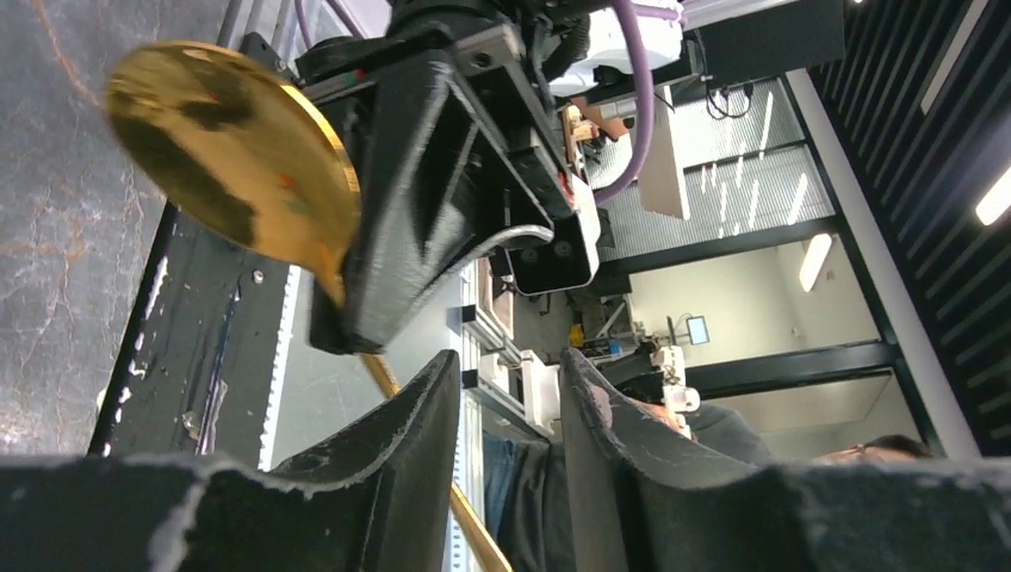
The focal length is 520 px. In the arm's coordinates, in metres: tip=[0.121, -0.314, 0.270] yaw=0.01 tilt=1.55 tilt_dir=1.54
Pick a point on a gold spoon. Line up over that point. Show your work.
Gold spoon: pixel (222, 131)
Spot straight below the gripper: left of the image
Offset right in the image: about -0.082 m (as if seen from straight overhead; perspective puts the point's pixel right of the landing spot)
Offset up in the image: about 0.014 m
Image right, in the arm's axes = (cos(yaw), sin(yaw)) = (cos(0.01), sin(0.01)) = (1.000, 0.010)
Image up, in the arm's axes = (-sin(yaw), cos(yaw)) = (-0.010, 1.000)
Move = offset right * image right + offset up * image up = -0.082 * (1.000, 0.010) + 0.014 * (-0.010, 1.000) = (-0.082, 0.013) m
New position = tip + move = (0.121, -0.314) + (-0.082, 0.013) = (0.039, -0.301) m
Distance to move = sqrt((-0.082)^2 + 0.013^2) = 0.083 m
Lined up already (within 0.02 m)? 0.083 >= 0.02, so no
